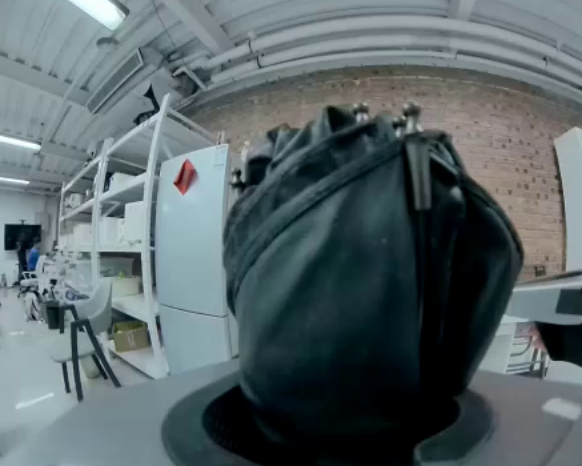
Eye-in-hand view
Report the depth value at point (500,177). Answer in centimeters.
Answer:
95 cm
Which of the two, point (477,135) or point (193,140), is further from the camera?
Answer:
point (193,140)
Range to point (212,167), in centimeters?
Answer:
101 cm
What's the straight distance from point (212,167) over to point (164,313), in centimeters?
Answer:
87 cm
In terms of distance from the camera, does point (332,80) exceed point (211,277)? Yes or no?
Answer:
yes
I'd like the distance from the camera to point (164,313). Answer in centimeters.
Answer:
109 cm
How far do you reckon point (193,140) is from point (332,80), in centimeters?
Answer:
123 cm
